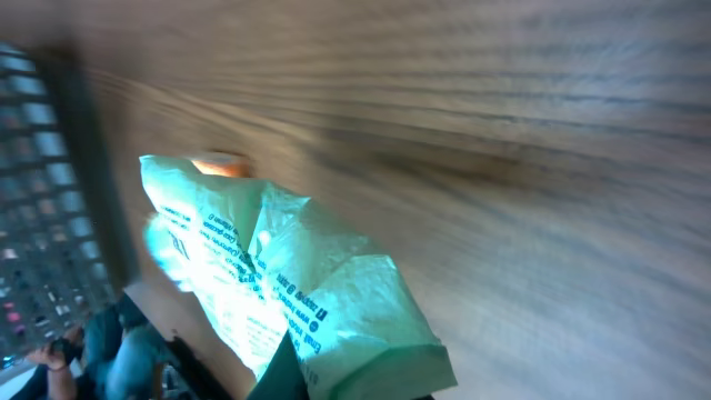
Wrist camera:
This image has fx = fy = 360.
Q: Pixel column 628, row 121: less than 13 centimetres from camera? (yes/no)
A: yes
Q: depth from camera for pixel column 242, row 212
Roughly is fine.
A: 10 centimetres
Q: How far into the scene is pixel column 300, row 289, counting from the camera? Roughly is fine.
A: 8 centimetres
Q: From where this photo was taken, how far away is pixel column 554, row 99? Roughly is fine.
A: 11 centimetres
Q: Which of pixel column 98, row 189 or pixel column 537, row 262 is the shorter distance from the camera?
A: pixel column 537, row 262
